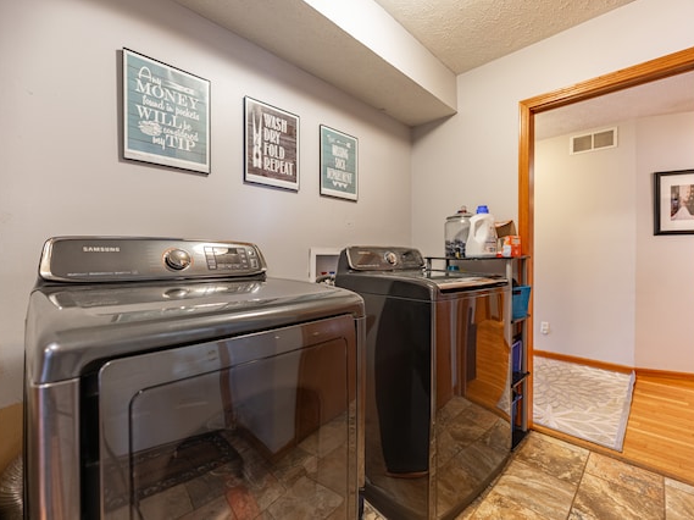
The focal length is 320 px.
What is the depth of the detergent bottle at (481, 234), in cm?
204.1
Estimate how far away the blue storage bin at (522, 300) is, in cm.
198.4
